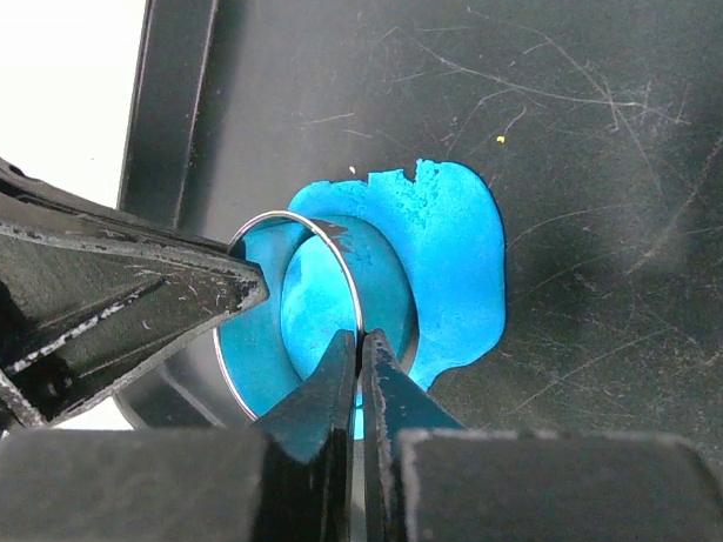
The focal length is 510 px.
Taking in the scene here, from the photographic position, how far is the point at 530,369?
14.9 centimetres

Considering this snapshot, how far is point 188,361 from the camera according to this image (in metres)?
0.263

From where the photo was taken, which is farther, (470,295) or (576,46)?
(470,295)

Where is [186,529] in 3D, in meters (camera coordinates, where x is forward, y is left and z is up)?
(0.029, 0.010, -0.015)

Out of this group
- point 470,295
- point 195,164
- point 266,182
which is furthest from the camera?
point 195,164

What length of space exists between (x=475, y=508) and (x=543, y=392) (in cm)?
12.8

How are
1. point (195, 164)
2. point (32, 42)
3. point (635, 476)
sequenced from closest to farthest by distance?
point (635, 476), point (195, 164), point (32, 42)

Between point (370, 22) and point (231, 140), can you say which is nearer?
point (370, 22)

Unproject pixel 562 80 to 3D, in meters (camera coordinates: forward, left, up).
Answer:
(0.139, -0.056, 0.053)

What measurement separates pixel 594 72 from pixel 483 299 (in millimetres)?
70

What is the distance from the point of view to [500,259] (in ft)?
0.505

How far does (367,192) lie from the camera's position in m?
0.180

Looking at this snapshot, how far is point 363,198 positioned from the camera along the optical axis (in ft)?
0.592

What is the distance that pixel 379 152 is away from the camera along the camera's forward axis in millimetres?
179

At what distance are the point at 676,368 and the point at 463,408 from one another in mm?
63

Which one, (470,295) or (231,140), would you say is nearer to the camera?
(470,295)

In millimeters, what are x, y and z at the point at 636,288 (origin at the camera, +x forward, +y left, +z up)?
(131, -72, -4)

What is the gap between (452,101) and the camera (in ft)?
0.526

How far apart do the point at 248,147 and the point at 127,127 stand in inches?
2.47

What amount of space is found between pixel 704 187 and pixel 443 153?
0.239 ft

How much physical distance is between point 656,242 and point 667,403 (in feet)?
0.136

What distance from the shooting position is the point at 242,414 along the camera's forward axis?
0.779 ft

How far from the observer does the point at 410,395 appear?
9.3cm
